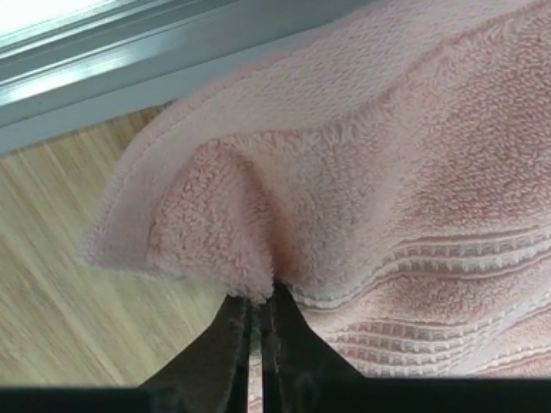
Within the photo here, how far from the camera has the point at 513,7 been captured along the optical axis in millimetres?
107

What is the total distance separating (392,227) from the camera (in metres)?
0.132

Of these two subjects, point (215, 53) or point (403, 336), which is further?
point (403, 336)

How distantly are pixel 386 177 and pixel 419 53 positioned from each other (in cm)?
2.7

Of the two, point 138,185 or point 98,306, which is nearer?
point 138,185

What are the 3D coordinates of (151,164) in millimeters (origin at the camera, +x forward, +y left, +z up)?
(120, 26, 9)

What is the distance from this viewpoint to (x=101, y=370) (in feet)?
0.550

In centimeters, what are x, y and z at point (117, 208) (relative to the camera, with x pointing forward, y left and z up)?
(12.5, 3.5, -0.1)

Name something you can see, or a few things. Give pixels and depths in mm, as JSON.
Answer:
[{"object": "cloth", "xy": [419, 155], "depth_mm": 123}, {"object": "aluminium rail", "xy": [107, 13], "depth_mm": 117}]

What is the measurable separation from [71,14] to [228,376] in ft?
0.274

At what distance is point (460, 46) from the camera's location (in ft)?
0.363

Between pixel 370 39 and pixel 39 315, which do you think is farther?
pixel 39 315

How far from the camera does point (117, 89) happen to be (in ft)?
0.385

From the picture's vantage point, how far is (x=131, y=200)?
0.124 metres

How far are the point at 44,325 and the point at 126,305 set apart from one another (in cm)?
2.4

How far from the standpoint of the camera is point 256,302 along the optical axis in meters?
0.123

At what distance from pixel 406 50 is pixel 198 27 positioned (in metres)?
0.043

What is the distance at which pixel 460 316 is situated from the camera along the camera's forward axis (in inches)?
5.61
